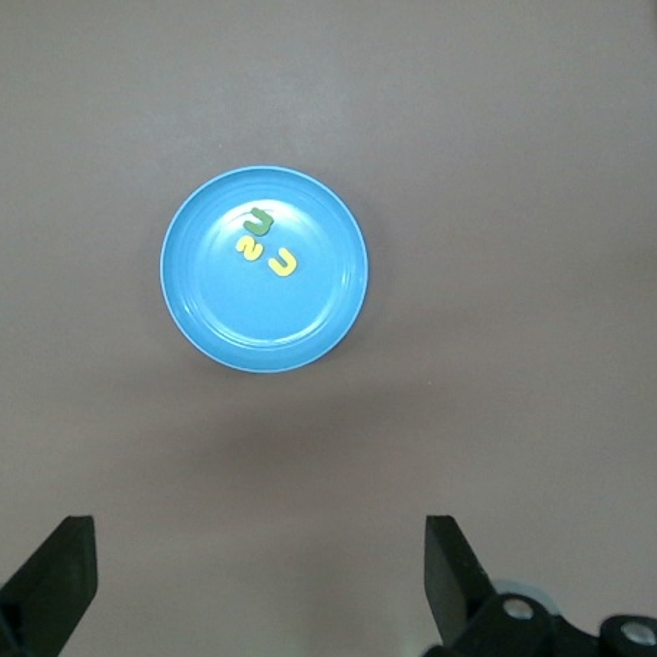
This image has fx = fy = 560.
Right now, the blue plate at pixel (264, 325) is forty centimetres from the gripper tips.
